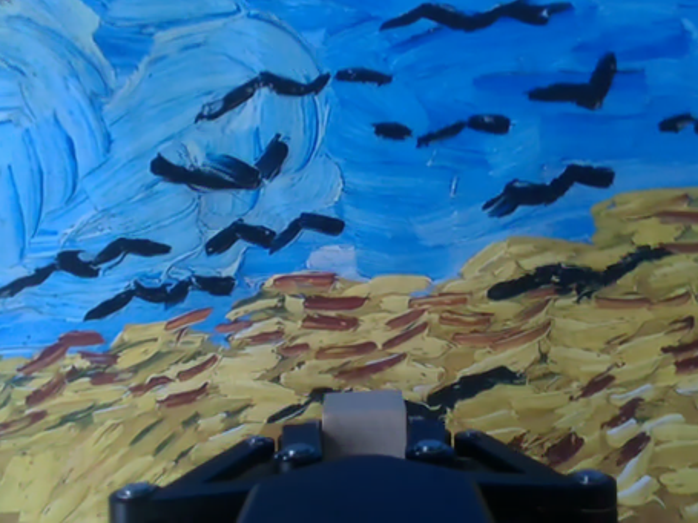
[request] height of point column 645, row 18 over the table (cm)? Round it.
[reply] Its height is 0 centimeters.
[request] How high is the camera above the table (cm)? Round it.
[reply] It's 36 centimeters up.
